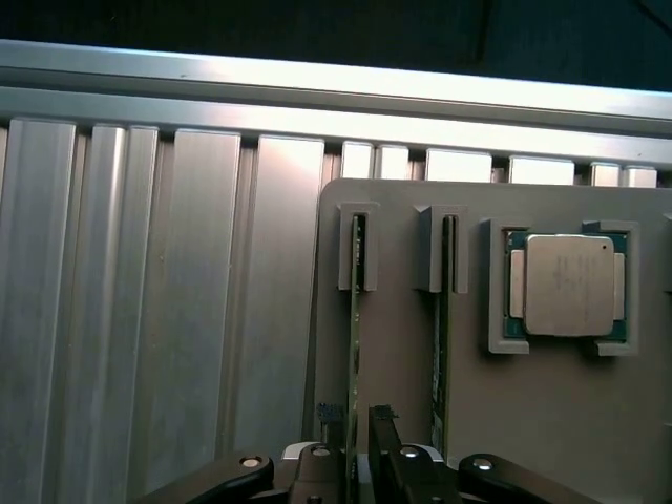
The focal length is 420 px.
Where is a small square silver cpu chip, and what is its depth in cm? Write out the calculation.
Location: (568, 267)
Edge pixels: (569, 235), (569, 336)
Size in the image = 336 − 235 = 101 px
Actual size ≈ 4.2 cm
Depth = focal length × actual size ÷ size in the image = 420 × 4.2 ÷ 101 = 17.5 cm
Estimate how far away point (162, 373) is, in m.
0.192
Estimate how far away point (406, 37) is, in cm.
106.5
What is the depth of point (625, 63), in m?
1.087
